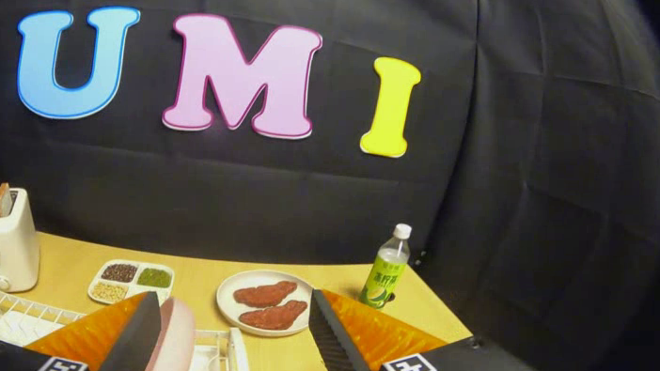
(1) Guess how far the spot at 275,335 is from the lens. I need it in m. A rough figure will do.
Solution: Looks like 0.44 m.
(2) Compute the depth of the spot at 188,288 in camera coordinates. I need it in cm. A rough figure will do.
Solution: Depth: 52 cm.
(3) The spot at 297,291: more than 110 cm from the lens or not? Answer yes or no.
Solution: No
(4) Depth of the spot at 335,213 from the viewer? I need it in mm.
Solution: It's 816 mm away.
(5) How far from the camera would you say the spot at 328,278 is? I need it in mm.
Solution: That's 659 mm.
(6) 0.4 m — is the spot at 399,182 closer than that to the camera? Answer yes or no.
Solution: No
